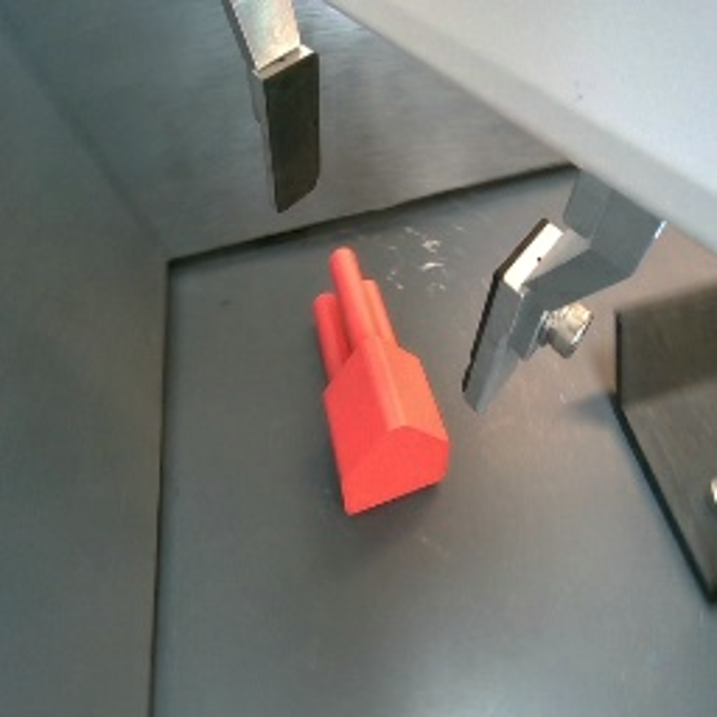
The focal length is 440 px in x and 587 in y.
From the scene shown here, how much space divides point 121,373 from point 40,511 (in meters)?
0.069

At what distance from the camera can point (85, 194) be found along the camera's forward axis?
0.876 feet

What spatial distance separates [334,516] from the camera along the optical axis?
8.83 inches

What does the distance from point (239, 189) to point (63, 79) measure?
0.394ft

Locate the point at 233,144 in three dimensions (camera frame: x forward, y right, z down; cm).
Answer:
(29.3, -7.8, -10.9)

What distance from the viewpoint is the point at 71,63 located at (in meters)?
0.276

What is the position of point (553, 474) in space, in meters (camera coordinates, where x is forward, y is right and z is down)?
(0.227, 0.106, 0.044)

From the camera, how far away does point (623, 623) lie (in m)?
0.195

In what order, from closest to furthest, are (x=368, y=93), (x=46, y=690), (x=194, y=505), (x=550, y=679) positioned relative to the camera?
1. (x=46, y=690)
2. (x=550, y=679)
3. (x=194, y=505)
4. (x=368, y=93)

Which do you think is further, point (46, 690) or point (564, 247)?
point (46, 690)

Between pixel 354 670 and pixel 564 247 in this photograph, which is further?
pixel 354 670

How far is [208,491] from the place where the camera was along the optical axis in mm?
234

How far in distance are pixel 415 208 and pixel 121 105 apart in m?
0.204

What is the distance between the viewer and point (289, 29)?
0.427 feet

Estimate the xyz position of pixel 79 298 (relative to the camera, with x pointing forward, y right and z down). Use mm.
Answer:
(236, -147, -26)

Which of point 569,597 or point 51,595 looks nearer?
point 51,595

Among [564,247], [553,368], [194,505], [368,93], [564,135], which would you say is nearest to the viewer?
[564,135]

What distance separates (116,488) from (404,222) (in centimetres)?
21.9

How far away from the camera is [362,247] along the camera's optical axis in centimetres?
30.5

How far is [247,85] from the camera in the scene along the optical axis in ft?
0.944

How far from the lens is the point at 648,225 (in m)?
0.082

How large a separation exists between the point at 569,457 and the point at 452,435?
0.202 ft

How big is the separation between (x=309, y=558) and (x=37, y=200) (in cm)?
20.8
